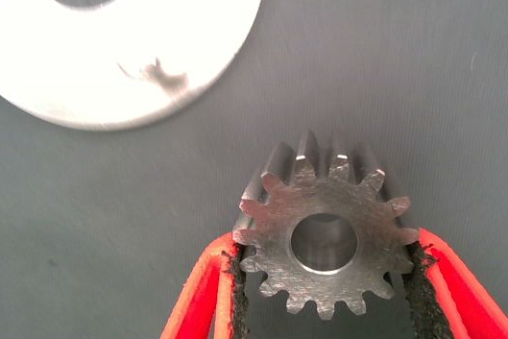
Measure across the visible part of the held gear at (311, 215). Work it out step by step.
True span ≈ 3.8 cm
Endpoints: (268, 160), (369, 290)
Apparent span = √((369 - 268)² + (290 - 160)²) = 165 px
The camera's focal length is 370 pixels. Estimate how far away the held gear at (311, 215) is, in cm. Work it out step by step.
Depth = focal length × true span / apparent span = 370 × 3.8 / 165 = 8.5 cm
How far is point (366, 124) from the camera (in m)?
0.138
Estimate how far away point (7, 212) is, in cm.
15.7
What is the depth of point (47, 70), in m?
0.141
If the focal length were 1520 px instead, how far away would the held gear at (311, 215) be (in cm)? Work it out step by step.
Depth = focal length × true span / apparent span = 1520 × 3.8 / 165 = 35.0 cm
